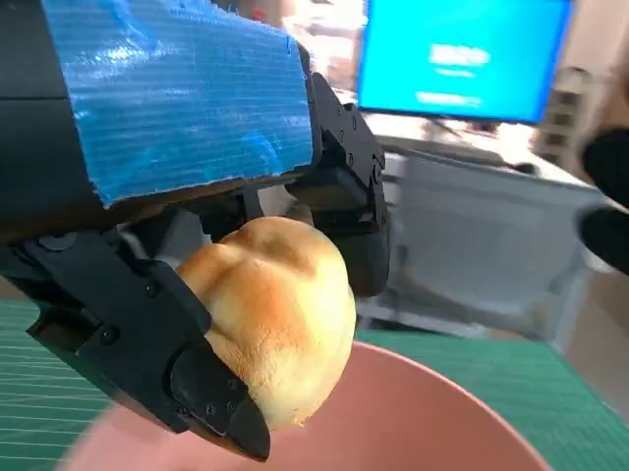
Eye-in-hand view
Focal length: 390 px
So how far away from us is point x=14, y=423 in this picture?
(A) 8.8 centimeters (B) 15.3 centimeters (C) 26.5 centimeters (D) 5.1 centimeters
C
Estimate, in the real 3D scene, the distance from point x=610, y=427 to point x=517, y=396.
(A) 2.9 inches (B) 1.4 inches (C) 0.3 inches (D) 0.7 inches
A
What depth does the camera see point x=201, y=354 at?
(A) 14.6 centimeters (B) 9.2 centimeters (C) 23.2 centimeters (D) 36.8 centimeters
B
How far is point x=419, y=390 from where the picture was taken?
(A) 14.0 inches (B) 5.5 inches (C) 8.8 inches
C
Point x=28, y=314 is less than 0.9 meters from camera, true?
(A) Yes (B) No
A
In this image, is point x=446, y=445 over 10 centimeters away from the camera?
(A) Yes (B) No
A
